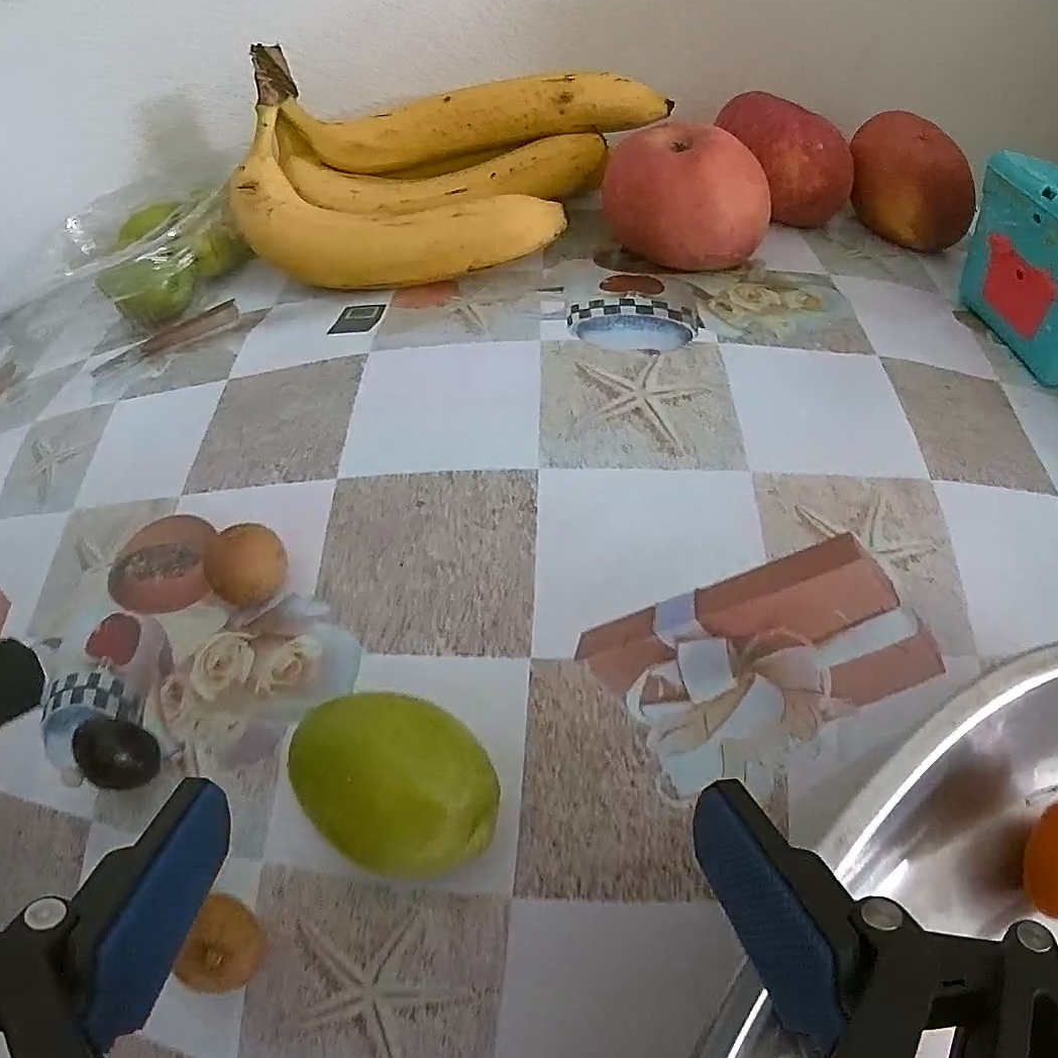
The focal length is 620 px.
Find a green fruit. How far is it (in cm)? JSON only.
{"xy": [395, 779], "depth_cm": 12.0}
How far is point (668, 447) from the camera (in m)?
0.18
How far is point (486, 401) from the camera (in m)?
0.20
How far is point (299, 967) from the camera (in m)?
0.14
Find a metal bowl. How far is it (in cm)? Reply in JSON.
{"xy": [933, 835], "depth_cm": 11.0}
